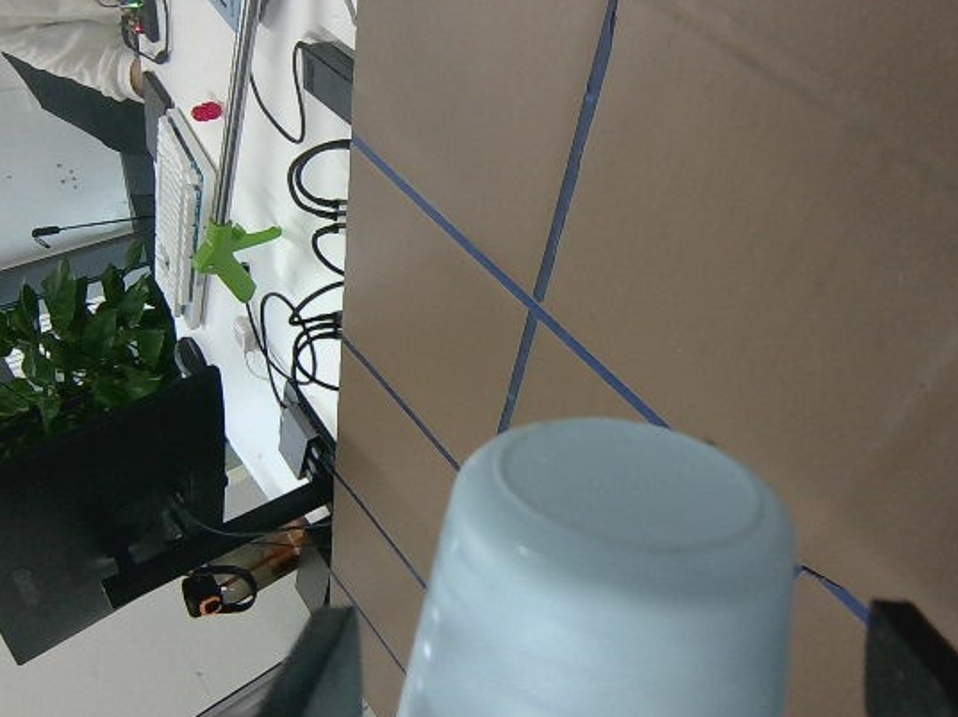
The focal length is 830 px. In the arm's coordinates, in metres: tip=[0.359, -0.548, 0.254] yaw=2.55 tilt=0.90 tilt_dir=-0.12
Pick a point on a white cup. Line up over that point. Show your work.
White cup: pixel (607, 607)
Where the gripper would land: (607, 621)
Gap right in the picture ≈ 0.005 m
Gap up in the picture ≈ 0.012 m
Picture right, in the arm's axes = (cos(yaw), sin(yaw)) = (cos(2.55), sin(2.55)) = (-0.830, 0.558)
Picture up, in the arm's axes = (-sin(yaw), cos(yaw)) = (-0.558, -0.830)
Move = gap right × picture right + gap up × picture up = 0.005 × (-0.830, 0.558) + 0.012 × (-0.558, -0.830) = (-0.011, -0.007) m
New position = tip + move = (0.359, -0.548) + (-0.011, -0.007) = (0.348, -0.555) m
Distance to move = √((-0.011)² + (-0.007)²) = 0.013 m
Lined up already (within 0.02 m)? 0.013 < 0.02, so yes
